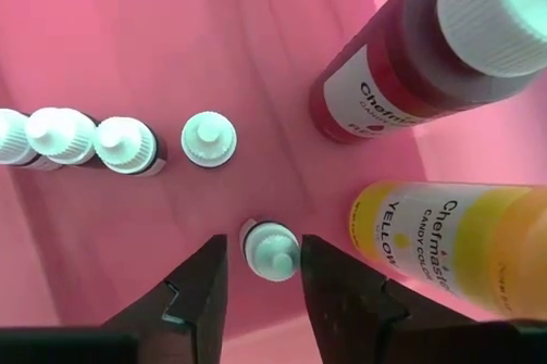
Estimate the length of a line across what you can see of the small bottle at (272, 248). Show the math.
Real size ≈ 1.8 cm
Edges: (272, 222), (272, 280)
Size in the image = 280 − 222 = 58 px
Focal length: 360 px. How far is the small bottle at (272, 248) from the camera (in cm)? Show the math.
Distance from the camera = focal length × real size ÷ size in the image = 360 × 1.8 ÷ 58 = 11.2 cm
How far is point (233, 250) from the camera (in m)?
0.149
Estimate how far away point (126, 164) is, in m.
0.106
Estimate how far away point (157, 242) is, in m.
0.147
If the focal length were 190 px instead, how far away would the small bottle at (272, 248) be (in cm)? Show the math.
Distance from the camera = focal length × real size ÷ size in the image = 190 × 1.8 ÷ 58 = 5.9 cm
